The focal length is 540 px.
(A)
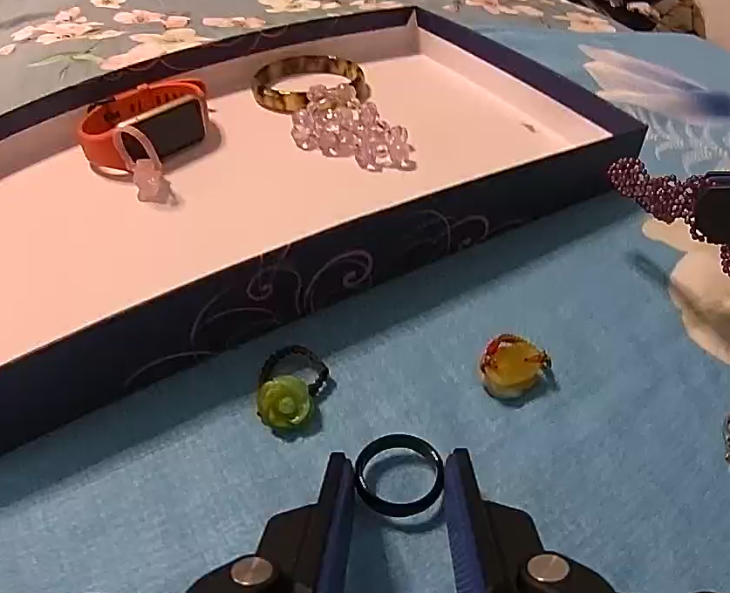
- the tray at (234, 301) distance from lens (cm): 14.6
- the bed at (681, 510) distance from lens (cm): 12.0
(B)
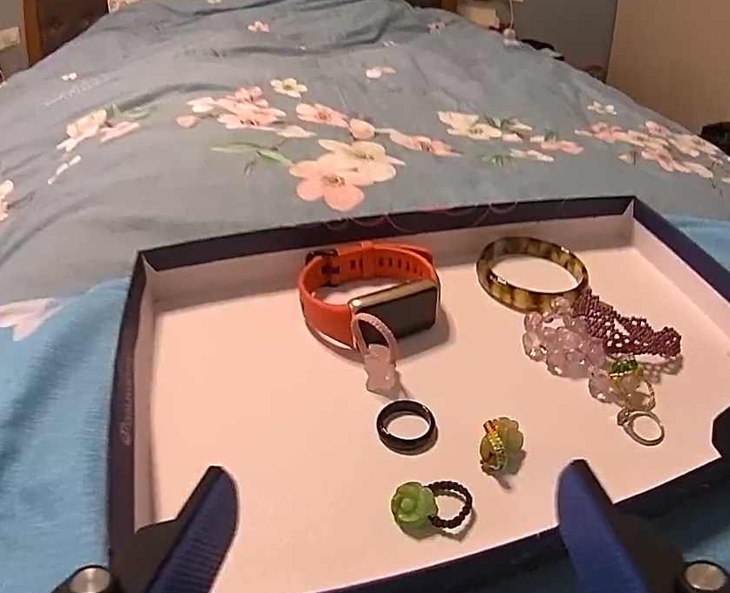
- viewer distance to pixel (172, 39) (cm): 130.0
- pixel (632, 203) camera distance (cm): 31.1
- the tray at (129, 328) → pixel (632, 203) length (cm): 29.7
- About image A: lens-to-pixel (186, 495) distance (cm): 12.5
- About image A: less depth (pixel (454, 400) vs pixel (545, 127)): pixel (454, 400)
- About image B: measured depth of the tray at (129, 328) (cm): 20.8
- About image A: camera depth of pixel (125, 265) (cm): 18.3
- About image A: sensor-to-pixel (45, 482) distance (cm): 12.4
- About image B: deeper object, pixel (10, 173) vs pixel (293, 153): pixel (10, 173)
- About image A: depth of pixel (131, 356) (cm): 13.6
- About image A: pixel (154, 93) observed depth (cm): 25.5
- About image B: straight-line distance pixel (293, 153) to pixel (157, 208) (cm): 15.4
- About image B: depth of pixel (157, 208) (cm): 45.1
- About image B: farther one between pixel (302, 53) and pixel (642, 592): pixel (302, 53)
